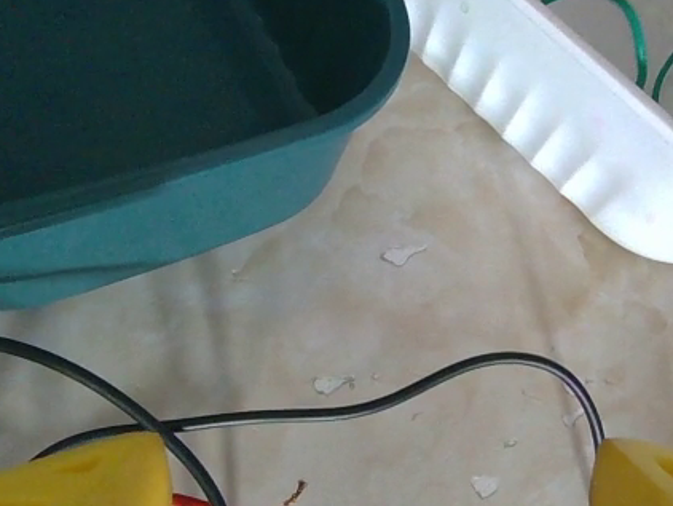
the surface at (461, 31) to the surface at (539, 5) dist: 38 millimeters
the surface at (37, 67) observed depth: 221 millimeters
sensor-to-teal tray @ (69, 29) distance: 231 millimeters
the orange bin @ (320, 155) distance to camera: no orange bin in this image
